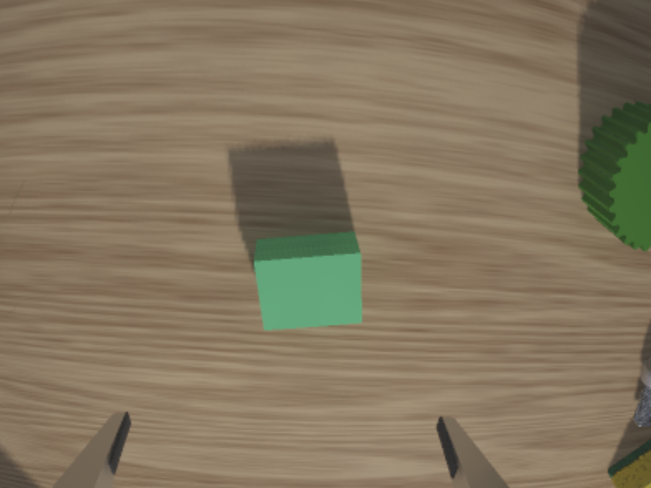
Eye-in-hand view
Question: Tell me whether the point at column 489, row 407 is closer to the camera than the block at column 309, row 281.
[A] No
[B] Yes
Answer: [A] No

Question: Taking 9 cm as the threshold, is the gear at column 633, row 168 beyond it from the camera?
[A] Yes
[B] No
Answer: [A] Yes

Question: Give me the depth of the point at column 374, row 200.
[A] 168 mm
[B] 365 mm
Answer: [A] 168 mm

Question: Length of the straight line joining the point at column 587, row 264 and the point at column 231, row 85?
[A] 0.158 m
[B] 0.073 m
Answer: [A] 0.158 m

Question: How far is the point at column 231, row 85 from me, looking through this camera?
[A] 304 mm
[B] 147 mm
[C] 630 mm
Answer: [B] 147 mm

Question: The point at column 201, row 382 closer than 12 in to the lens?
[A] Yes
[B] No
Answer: [A] Yes

